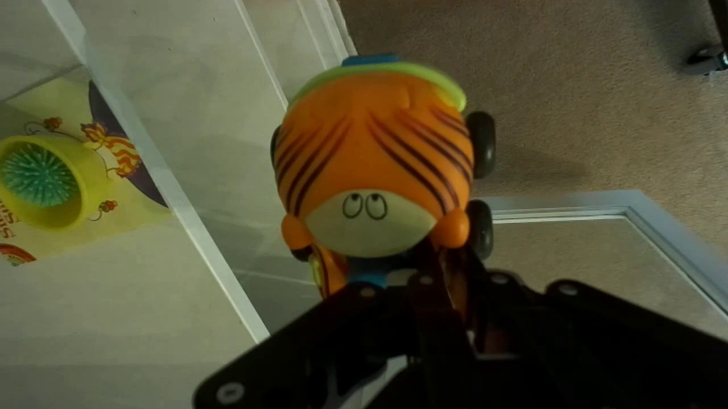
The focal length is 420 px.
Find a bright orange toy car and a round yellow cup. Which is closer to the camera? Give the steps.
Bright orange toy car: at (380, 155), depth: about 13.9 cm
Round yellow cup: at (57, 217), depth: about 25.4 cm
Depths: 13.9 < 25.4
Closer to the camera: bright orange toy car
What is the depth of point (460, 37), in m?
0.821
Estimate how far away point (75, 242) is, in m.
0.298
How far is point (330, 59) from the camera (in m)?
0.778
